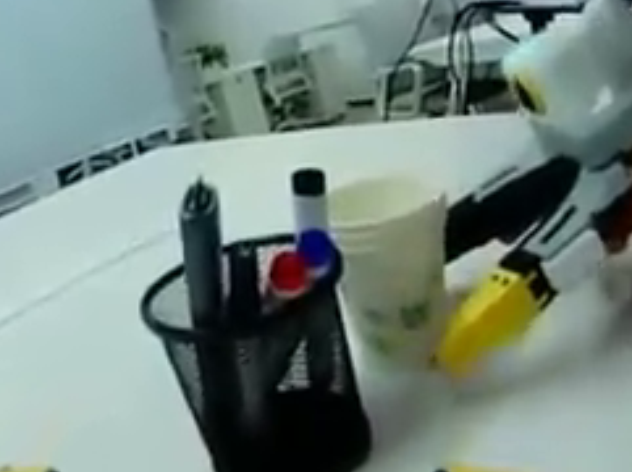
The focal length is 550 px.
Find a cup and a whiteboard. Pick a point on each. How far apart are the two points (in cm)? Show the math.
Cup: at (392, 232), depth ≈ 25.6 cm
Whiteboard: at (53, 74), depth ≈ 139.1 cm
Offset in the image plane ≈ 69.4 cm
Depth offset = 139.1 - 25.6 = 113.5 cm
Total distance = sqrt(offset in the image plane^2 + depth offset^2) = sqrt(69.4^2 + 113.5^2) = 133.0 cm
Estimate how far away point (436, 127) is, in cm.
79.4
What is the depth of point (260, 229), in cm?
58.7
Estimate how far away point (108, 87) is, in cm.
150.3
